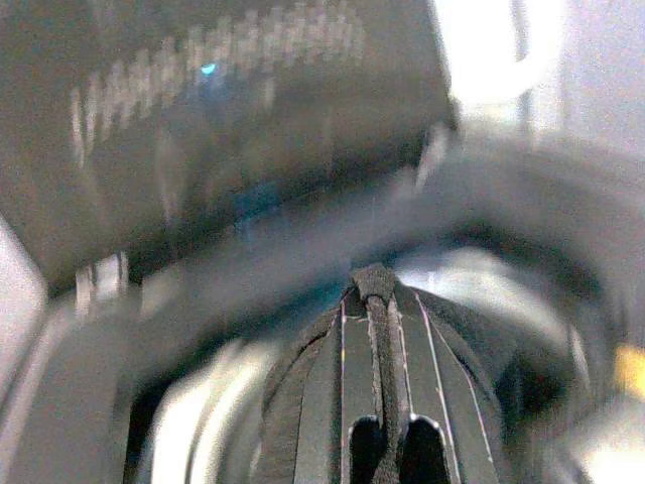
- deeper of the point at (568, 89) and the point at (570, 235): the point at (568, 89)
- distance from camera to the point at (324, 185): 41.0 cm
- depth separation the point at (349, 362) to the point at (25, 66): 22.3 cm
- the point at (25, 66)–the point at (568, 89) distance: 74.5 cm
- line length the point at (324, 185) to the point at (570, 235): 22.3 cm
- the point at (349, 362) ↔ the point at (55, 350) distance: 29.8 cm
